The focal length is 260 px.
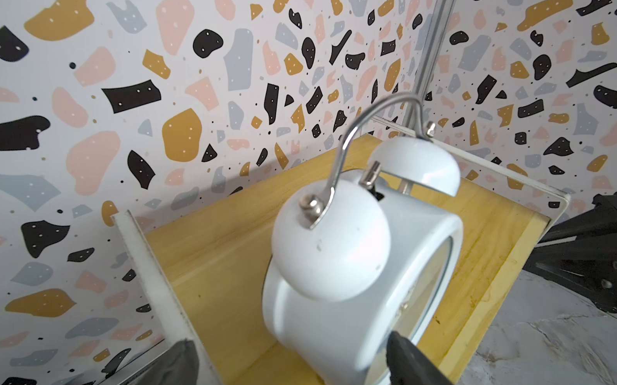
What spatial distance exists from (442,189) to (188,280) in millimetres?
150

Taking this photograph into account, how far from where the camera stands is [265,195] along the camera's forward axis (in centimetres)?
23.2

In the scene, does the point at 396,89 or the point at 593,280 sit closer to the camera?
the point at 593,280

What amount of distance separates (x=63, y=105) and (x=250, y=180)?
0.259 meters

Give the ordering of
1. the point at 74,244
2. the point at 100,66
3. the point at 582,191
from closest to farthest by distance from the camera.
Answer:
the point at 100,66, the point at 74,244, the point at 582,191

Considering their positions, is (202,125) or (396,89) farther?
(396,89)

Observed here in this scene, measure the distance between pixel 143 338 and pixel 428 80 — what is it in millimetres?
803

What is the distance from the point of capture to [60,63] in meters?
0.218

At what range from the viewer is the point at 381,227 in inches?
2.86

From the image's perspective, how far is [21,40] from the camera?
0.197 meters

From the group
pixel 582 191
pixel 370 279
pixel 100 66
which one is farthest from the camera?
pixel 582 191

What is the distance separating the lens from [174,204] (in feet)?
1.173

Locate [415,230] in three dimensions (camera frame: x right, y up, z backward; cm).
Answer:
(3.3, -1.1, -8.4)

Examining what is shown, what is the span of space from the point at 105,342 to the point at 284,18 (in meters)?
0.516

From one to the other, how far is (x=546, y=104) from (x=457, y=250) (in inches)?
25.18

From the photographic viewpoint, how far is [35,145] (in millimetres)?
224

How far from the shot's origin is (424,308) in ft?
0.423

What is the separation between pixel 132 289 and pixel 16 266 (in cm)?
13.7

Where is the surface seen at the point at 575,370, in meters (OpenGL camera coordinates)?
(0.459, -0.288, -0.467)

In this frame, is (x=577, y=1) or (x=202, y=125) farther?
(x=577, y=1)

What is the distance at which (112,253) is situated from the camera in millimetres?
319

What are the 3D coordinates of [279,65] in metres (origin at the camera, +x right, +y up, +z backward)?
(-0.044, 0.175, -0.392)

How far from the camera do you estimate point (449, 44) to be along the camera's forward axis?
63.4 centimetres
